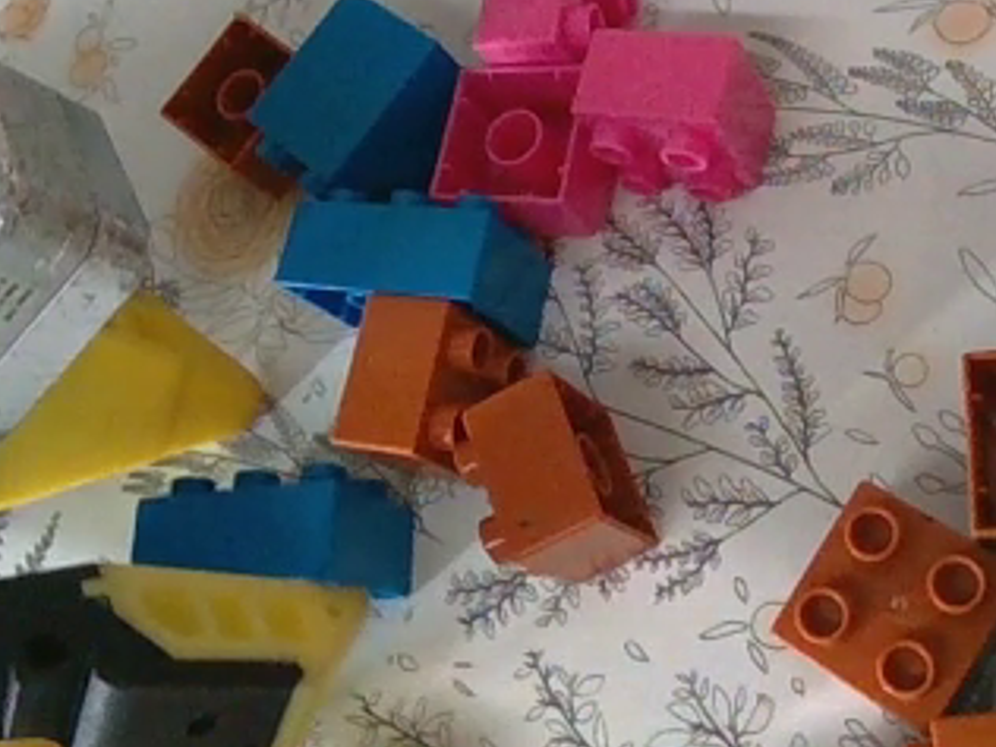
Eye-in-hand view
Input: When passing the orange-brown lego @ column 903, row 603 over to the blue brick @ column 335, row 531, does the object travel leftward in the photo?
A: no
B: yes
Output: B
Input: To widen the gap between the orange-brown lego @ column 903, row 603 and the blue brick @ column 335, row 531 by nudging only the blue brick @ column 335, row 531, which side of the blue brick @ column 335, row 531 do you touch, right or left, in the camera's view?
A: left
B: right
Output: B
